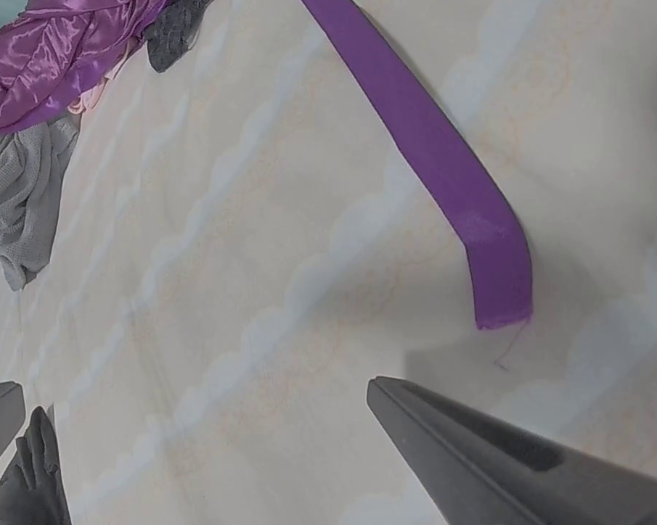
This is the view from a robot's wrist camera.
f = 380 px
Operator: Work out how far the point at x=341, y=511 is from the camera's viewpoint.
Robot: 0.118 m.
Operator: What's the depth of the point at x=139, y=351 in this frame?
Robot: 0.195 m.
Operator: Which is the far one, the point at x=266, y=324 or the point at x=403, y=482?
Robot: The point at x=266, y=324.
Operator: Give me the direct distance from the point at x=312, y=331 to the point at x=341, y=511.
Robot: 0.061 m.
